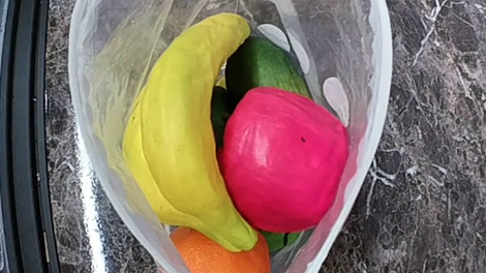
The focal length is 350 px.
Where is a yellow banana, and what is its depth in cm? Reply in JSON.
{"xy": [169, 145], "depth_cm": 14.5}
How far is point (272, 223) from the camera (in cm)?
16.4
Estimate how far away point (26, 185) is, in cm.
30.9
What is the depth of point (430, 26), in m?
0.408
